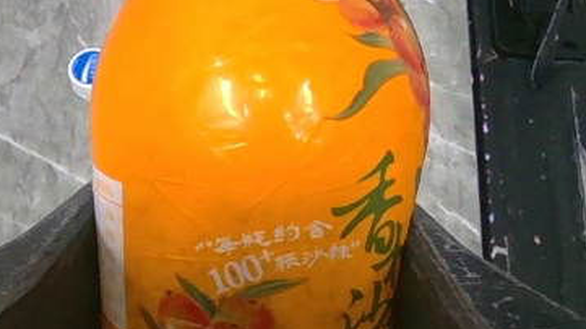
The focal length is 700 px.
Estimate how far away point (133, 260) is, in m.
0.109
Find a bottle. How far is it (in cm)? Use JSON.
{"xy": [260, 91], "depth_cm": 9.9}
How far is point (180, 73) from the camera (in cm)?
10.1
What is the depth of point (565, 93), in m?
0.471
